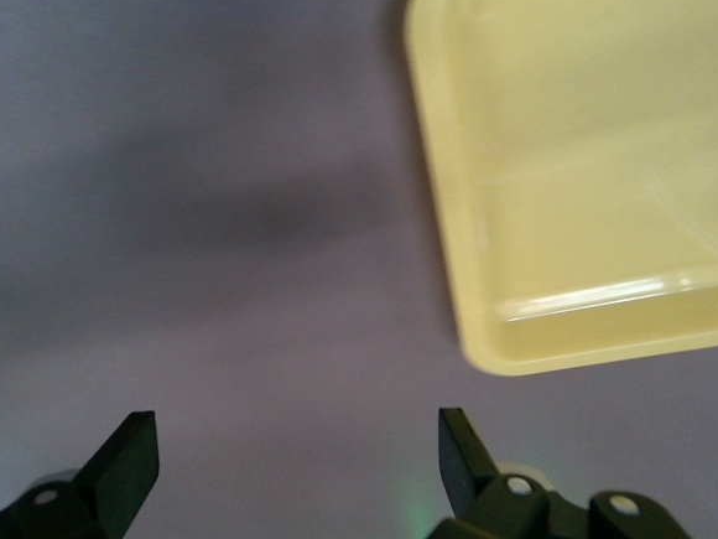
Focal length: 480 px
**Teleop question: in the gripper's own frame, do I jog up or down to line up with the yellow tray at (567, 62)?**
up

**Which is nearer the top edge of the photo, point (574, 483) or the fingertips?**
the fingertips

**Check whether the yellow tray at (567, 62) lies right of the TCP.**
yep

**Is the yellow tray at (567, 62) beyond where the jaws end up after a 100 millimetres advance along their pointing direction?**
nope

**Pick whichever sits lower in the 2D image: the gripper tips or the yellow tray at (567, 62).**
the gripper tips

